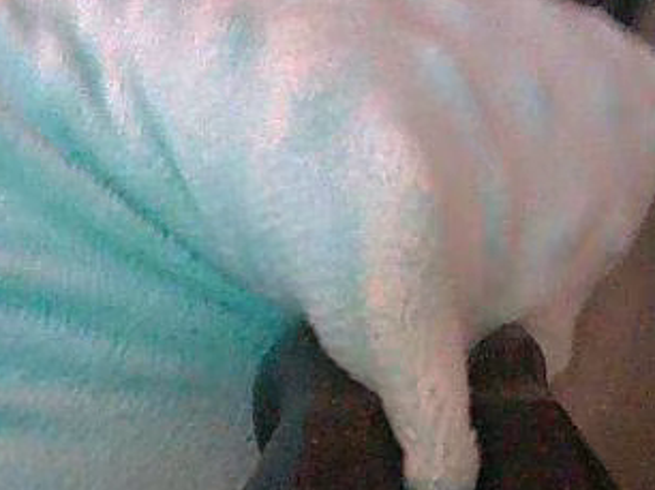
### Please tell me the depth of pixel (360,302) as seen from the camera.
A. 5cm
B. 8cm
B

### Is pixel (523,60) further away from the camera than pixel (337,450)?
A. No
B. Yes
B

### Identify the one closer to the camera: pixel (290,41) or pixel (643,148).
A. pixel (290,41)
B. pixel (643,148)
A

### Estimate depth: pixel (101,407).
A. 10cm
B. 21cm
A

### Estimate the camera's range to pixel (75,394).
A. 58cm
B. 18cm
C. 32cm
D. 10cm
D

### How far off is pixel (643,148) from pixel (337,450)?
A. 5cm
B. 9cm
C. 14cm
B

### What's the 3D distance pixel (360,302) to pixel (75,394)?
A. 2cm
B. 4cm
B

